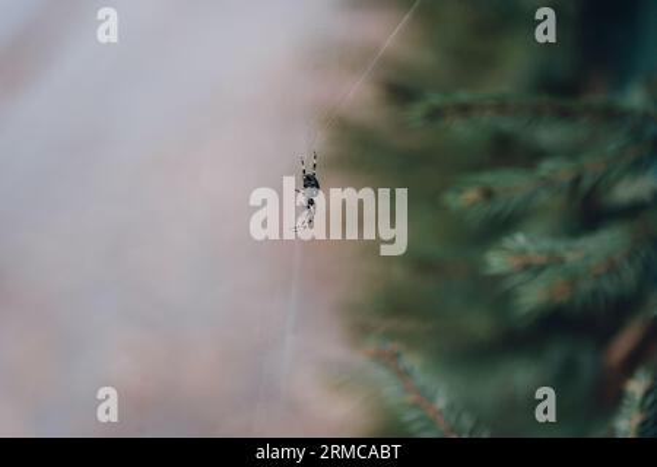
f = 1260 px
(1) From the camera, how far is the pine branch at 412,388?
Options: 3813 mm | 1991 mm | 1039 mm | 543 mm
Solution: 543 mm
